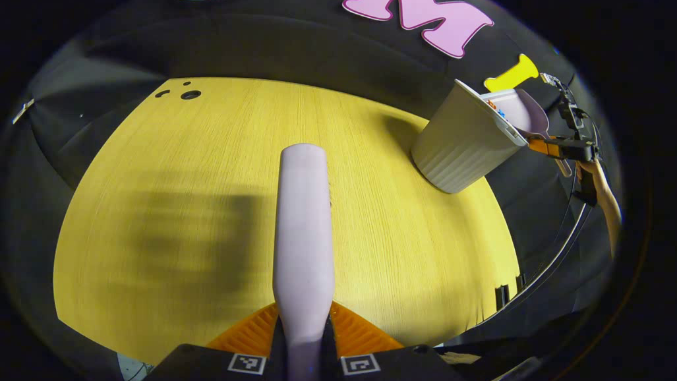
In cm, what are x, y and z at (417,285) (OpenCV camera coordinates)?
(13.3, 16.6, 28.9)

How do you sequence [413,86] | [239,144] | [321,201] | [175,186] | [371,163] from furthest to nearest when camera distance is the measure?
[413,86] → [371,163] → [239,144] → [175,186] → [321,201]

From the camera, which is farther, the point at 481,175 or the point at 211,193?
the point at 481,175

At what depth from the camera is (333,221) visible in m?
0.30

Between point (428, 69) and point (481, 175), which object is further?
point (428, 69)

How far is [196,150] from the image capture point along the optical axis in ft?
0.94

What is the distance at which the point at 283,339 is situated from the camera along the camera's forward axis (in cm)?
7.9

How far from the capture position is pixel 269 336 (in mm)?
77

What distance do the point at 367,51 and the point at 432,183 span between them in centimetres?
41.2

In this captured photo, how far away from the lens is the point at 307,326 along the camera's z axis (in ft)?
0.27

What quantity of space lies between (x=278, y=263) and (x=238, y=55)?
1.909 feet

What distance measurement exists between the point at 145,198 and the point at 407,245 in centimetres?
41.6

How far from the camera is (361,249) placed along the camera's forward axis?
0.961 ft

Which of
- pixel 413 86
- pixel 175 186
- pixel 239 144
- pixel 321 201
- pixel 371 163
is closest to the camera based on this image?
pixel 321 201

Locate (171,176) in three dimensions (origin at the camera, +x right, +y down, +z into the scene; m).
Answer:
(-0.244, -0.029, 0.241)

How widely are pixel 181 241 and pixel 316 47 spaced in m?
0.55

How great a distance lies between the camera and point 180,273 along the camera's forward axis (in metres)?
0.17

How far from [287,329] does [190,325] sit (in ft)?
0.56

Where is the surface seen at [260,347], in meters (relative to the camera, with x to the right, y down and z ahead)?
(-0.033, 0.081, 0.066)

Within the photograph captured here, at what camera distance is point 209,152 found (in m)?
0.29

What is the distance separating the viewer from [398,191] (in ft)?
1.32

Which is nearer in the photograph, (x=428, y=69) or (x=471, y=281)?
(x=471, y=281)

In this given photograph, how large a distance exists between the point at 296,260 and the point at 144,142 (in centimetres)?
38.6
